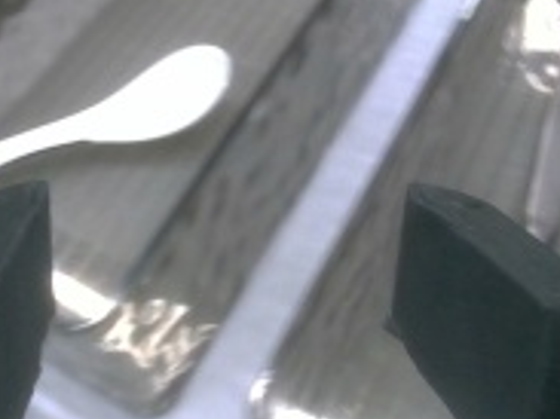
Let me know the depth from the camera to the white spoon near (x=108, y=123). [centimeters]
27.8 centimeters, roughly.
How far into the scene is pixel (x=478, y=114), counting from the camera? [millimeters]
Pixel (x=478, y=114) sits about 281 millimeters away.
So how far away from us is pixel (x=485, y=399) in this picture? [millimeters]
That's 86 millimeters.
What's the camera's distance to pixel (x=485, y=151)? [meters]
Its depth is about 0.272 meters.
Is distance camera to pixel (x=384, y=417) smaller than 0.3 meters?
yep
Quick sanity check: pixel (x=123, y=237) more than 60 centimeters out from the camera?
nope
